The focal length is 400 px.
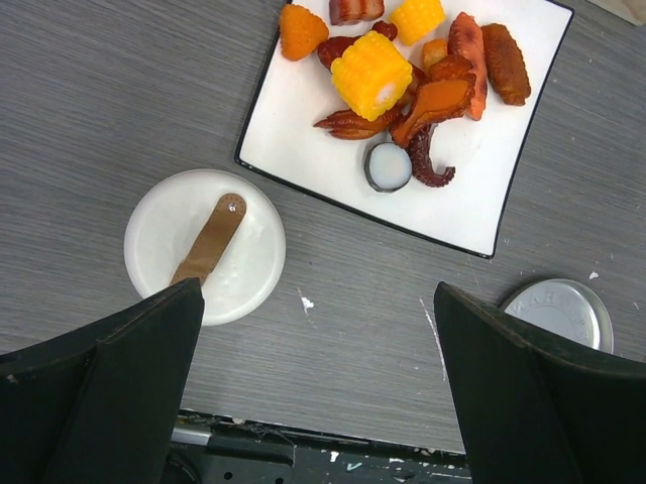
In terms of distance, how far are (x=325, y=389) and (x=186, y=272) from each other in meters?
0.149

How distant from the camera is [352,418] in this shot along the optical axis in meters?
0.325

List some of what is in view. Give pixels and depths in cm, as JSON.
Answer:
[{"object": "food", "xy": [375, 74], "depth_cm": 24.2}, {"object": "white plate", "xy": [304, 112], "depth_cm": 27.8}, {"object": "white lid", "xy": [247, 262], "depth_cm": 26.9}]

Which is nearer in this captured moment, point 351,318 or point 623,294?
point 351,318

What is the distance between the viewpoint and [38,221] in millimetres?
256

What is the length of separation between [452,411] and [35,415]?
1.150 ft

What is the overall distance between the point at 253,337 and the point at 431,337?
0.491ft

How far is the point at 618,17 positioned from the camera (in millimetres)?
354

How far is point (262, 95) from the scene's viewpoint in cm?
26.8

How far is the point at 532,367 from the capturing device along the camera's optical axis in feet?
0.264

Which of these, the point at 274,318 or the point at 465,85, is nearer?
the point at 465,85

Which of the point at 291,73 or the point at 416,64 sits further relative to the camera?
the point at 416,64

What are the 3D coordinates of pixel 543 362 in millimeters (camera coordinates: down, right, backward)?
(23, 43, -77)

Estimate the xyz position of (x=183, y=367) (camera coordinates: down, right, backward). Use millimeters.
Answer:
(40, -45, -128)

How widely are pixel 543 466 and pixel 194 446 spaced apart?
0.278 metres

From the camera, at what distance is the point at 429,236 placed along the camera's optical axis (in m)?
0.306

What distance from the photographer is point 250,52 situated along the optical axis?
0.279 metres

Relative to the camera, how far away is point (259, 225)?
26.9 cm
